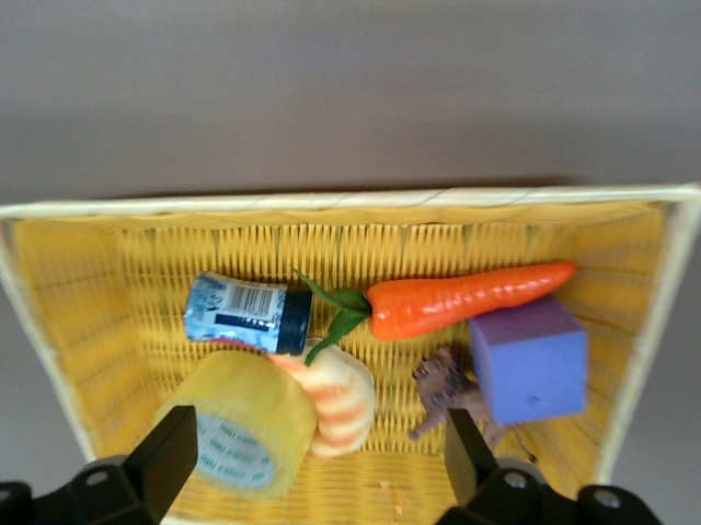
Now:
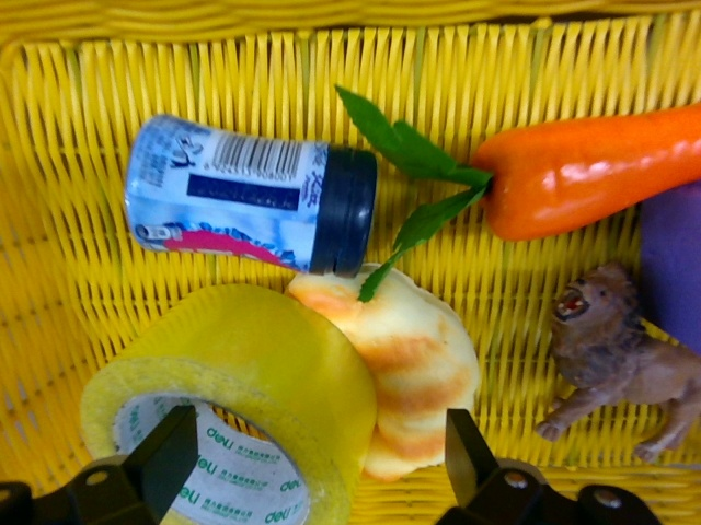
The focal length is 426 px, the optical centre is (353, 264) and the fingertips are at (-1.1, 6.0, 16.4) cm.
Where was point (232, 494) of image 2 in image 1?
[234, 463]
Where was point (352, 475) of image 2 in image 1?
[297, 457]
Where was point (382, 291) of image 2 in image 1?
[318, 359]
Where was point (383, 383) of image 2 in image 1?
[318, 407]
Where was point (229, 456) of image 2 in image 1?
[232, 442]
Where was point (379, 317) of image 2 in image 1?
[315, 374]
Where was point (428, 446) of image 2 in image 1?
[344, 441]
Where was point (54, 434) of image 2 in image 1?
[129, 425]
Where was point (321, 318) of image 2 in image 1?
[284, 373]
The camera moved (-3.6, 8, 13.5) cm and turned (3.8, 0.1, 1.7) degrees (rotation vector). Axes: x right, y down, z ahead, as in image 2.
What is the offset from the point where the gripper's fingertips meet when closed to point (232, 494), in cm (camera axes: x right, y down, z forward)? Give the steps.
In image 1: (234, 463)
Lens distortion: small
Without the rotation = (234, 463) rotated by (-3.8, -0.1, -1.7) degrees = (236, 502)
Parallax in y = 502 - 494 = 8 px, too small to triangulate
Depth by eye ~ 19.2 cm
Right of the camera ~ -5.5 cm
Down from the camera ~ 10.6 cm
From the fingertips = (right, down, depth) - fingertips = (-5.5, 10.6, 19.2) - (-1.1, 6.0, 16.4) = (-4.4, 4.6, 2.8) cm
Between the fingers? no
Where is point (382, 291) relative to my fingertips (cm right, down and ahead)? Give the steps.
In image 1: (318, 359)
Lens distortion: small
Without the rotation = (318, 359) rotated by (-3.8, -0.1, -1.7) degrees = (320, 390)
Parallax in y = 390 - 291 = 99 px
Pixels from centre = 390 - 264 = 126 px
Depth = (focal length * move down - pixels from centre * move ahead) / parallax = (426 * 8 - 126 * 13.5) / 99 = (3408 - 1701) / 99 = 1707 / 99 = 17.2 cm
Right of the camera = (x - centre x) * depth / focal length = (382 - 353) * 17.2 / 426 = 1.2 cm
Down from the camera = (y - centre y) * depth / focal length = (291 - 264) * 17.2 / 426 = 1.1 cm
From the fingertips = (right, down, depth) - fingertips = (1.2, 1.1, 17.2) - (-1.1, 6.0, 16.4) = (2.3, -4.9, 0.8) cm
Between the fingers? no
